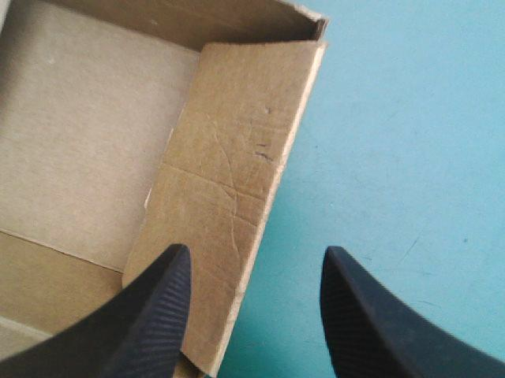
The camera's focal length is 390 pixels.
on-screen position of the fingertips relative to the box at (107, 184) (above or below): Below.
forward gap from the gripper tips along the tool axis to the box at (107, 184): 17.0 cm.
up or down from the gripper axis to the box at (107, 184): Down.
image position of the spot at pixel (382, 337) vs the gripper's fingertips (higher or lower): Lower.
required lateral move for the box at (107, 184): Left.
